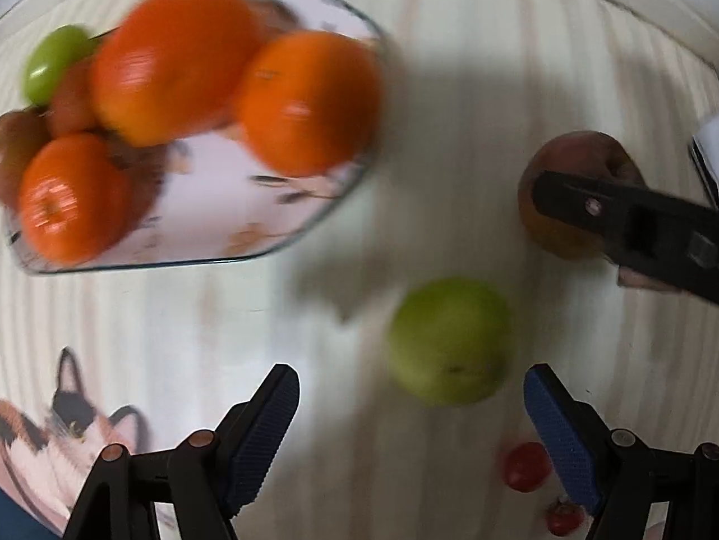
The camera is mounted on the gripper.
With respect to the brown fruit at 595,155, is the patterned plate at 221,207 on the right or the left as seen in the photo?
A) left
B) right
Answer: A)
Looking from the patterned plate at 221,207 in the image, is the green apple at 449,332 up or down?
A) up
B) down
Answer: B)
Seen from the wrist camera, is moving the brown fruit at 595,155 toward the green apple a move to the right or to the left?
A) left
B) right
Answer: A)
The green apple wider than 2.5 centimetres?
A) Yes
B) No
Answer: A)
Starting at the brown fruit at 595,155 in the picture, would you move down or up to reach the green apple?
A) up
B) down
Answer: B)
